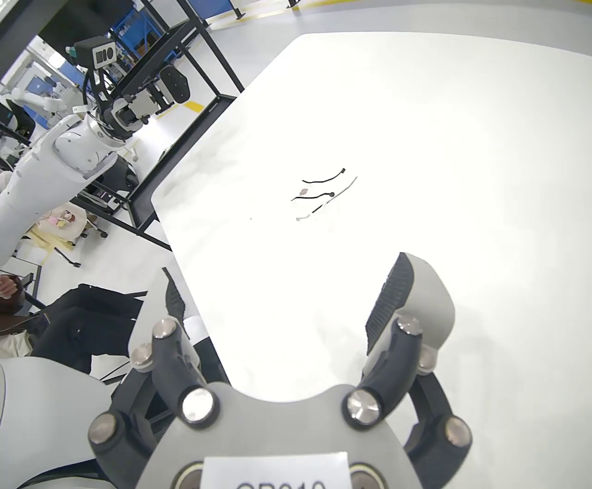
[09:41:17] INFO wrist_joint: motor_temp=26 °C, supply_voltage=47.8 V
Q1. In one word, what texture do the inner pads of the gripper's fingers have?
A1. Ridged

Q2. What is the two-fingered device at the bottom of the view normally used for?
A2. It is normally used for gripping and picking up objects.

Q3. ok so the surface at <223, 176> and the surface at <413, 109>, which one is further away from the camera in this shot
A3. The surface at <223, 176>

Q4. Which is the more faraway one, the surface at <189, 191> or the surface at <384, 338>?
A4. The surface at <189, 191>

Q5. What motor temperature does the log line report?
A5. The log line reports a motor temperature of 26 °C.

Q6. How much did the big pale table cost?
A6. Can't tell from the photo.

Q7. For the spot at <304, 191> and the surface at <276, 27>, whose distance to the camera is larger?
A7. The surface at <276, 27>

